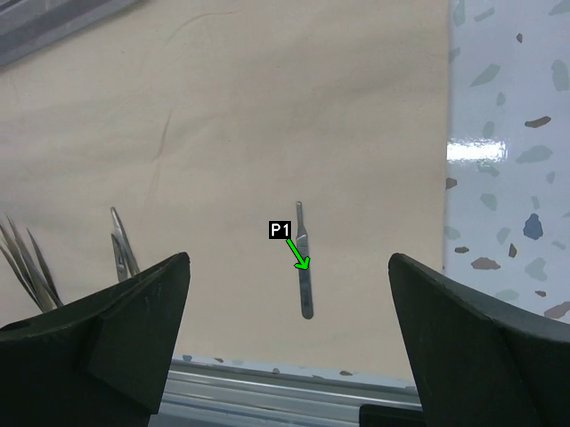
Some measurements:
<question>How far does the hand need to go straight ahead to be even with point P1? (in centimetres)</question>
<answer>8.8</answer>
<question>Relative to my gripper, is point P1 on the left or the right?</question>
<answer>right</answer>
